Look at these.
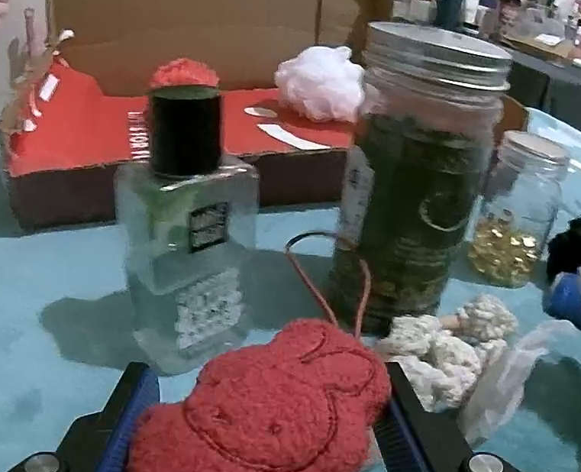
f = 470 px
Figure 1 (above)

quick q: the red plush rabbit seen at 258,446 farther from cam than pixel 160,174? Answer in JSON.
{"value": false}
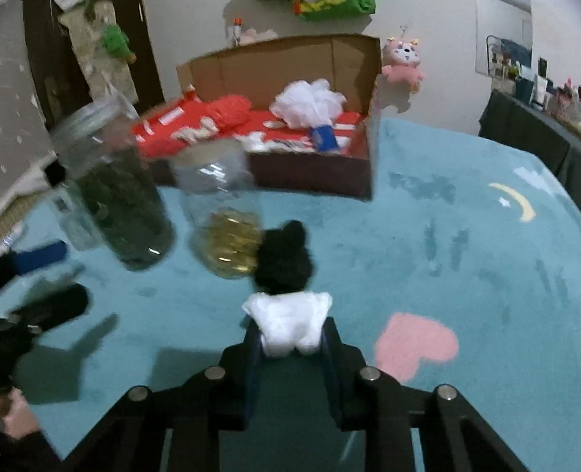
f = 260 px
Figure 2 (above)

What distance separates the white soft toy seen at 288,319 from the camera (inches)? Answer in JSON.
{"value_in": 4.4}
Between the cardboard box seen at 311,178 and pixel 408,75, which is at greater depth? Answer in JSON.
{"value": "pixel 408,75"}
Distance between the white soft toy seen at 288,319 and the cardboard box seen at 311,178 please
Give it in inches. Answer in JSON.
{"value_in": 5.1}
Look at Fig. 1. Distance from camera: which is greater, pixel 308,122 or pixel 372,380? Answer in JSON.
{"value": "pixel 308,122"}
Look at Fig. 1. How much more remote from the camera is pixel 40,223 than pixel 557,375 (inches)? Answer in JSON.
{"value_in": 2.2}
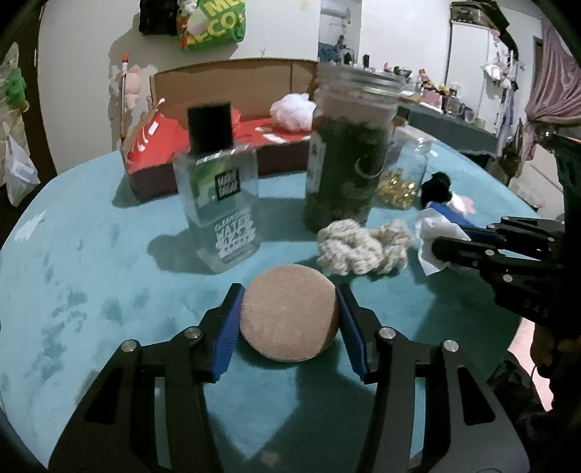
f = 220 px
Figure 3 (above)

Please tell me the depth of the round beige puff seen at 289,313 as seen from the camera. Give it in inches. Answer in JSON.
{"value_in": 4.1}
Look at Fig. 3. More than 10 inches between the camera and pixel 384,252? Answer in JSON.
{"value": false}
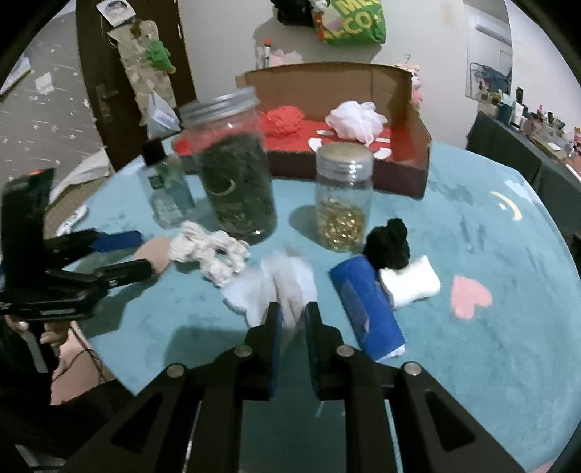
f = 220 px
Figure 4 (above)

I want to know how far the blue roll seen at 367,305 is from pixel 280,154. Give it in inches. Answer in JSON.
{"value_in": 7.3}
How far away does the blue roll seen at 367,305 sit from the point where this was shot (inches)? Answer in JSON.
{"value_in": 5.1}
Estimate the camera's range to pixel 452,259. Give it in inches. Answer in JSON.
{"value_in": 6.2}
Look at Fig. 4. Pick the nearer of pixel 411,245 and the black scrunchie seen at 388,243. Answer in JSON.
{"value": "black scrunchie seen at 388,243"}
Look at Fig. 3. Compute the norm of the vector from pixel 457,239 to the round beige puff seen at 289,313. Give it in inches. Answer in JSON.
{"value_in": 5.1}
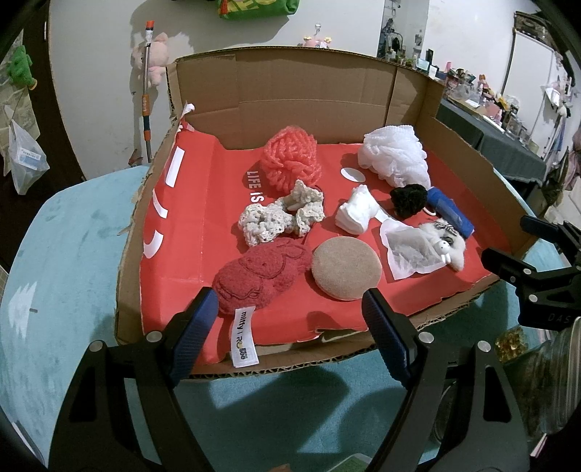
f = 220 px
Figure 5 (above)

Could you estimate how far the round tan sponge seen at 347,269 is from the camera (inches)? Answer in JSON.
{"value_in": 6.2}
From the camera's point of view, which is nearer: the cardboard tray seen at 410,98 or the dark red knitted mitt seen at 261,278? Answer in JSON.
{"value": "dark red knitted mitt"}
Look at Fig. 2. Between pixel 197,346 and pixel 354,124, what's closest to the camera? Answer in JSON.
{"value": "pixel 197,346"}
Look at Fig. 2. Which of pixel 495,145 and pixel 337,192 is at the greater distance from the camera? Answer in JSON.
{"value": "pixel 495,145"}
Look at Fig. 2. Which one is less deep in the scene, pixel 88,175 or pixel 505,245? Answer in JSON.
{"value": "pixel 88,175"}
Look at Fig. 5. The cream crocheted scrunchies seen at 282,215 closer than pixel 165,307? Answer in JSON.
{"value": false}
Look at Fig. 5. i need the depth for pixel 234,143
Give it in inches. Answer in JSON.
{"value_in": 10.7}
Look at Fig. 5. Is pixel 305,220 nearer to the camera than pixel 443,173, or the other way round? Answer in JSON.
{"value": "pixel 305,220"}
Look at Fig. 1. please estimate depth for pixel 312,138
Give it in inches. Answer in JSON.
{"value_in": 15.3}
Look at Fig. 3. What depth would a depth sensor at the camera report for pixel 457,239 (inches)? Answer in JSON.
{"value_in": 5.1}
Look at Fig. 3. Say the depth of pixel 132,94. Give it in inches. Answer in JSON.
{"value_in": 29.3}
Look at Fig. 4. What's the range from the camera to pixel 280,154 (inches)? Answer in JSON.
{"value_in": 9.1}
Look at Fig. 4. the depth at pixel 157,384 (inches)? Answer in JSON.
{"value_in": 2.1}
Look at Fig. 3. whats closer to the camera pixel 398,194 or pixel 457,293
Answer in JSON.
{"value": "pixel 457,293"}
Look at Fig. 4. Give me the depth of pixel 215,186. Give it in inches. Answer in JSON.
{"value_in": 5.9}
